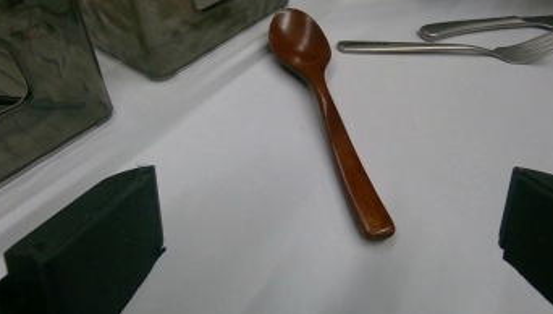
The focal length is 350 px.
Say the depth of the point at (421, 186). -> 18.1 centimeters.
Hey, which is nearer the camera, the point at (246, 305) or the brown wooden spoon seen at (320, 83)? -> The point at (246, 305).
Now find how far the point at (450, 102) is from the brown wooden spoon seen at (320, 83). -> 9.1 centimeters.
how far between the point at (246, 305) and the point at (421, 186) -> 10.6 centimeters.
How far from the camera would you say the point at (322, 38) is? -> 24.2 centimeters.
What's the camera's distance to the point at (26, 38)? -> 14.6 centimeters.
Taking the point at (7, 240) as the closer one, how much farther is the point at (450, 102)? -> 7.8 centimeters.
